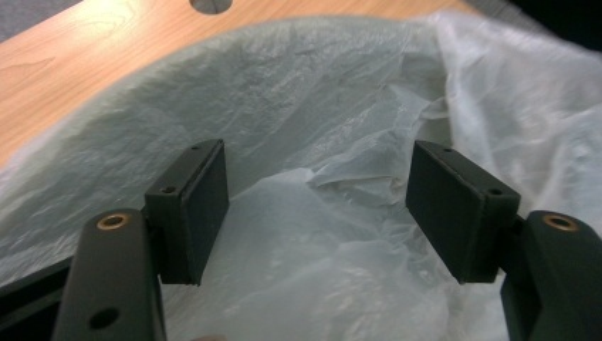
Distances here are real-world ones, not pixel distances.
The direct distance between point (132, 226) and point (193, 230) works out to 15 mm.
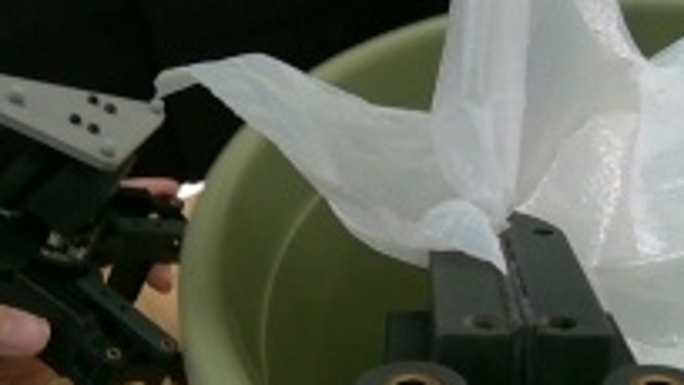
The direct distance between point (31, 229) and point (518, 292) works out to 262 mm.
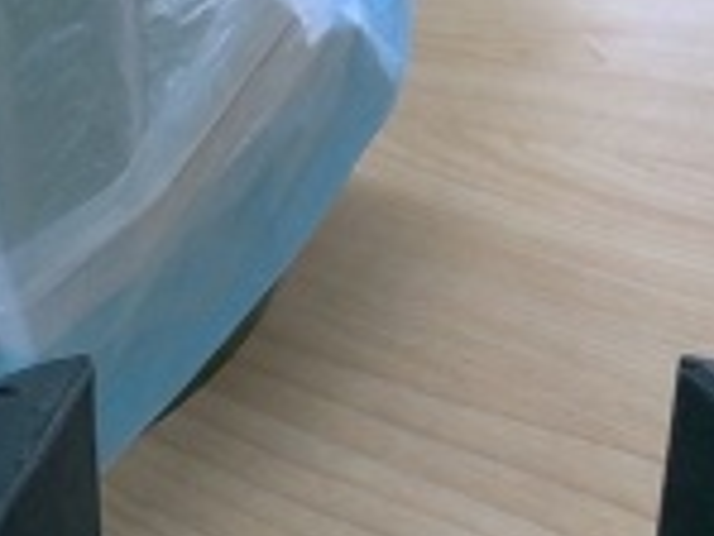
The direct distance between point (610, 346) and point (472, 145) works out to 103 mm.
